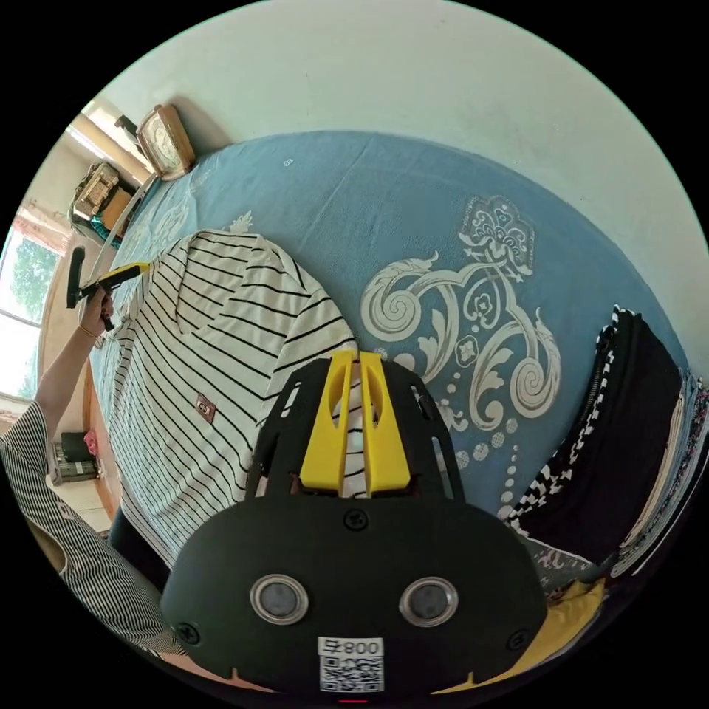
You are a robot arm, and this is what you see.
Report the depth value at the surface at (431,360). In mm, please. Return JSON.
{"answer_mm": 213}

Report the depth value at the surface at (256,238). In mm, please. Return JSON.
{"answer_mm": 278}

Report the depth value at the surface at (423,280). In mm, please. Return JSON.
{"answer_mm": 224}

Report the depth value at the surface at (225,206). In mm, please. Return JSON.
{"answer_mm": 316}

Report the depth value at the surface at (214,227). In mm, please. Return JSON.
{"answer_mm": 313}

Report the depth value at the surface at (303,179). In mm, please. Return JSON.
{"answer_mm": 278}

